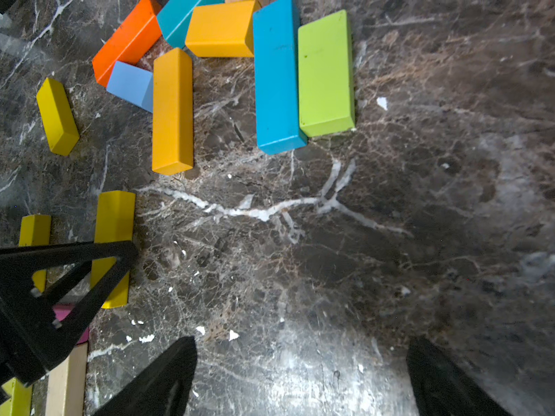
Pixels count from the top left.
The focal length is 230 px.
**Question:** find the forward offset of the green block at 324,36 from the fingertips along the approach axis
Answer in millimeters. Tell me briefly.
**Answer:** Estimated 102 mm.

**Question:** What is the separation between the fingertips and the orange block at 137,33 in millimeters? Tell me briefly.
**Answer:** Around 276 mm, I'd say.

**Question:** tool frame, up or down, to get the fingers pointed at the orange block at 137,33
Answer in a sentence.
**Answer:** In gripper coordinates, pointing straight at the orange block at 137,33 requires the gripper to move up.

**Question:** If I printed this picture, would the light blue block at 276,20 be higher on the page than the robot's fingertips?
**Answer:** Yes.

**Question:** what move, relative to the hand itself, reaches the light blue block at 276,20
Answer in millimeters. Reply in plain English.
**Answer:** Looks like 17 mm to the left, 124 mm up and 124 mm forward.

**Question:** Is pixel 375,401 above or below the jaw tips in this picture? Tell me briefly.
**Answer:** In the picture, pixel 375,401 is below the jaw tips.

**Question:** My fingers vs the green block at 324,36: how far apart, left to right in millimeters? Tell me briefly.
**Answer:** Estimate: 13 mm to the right.

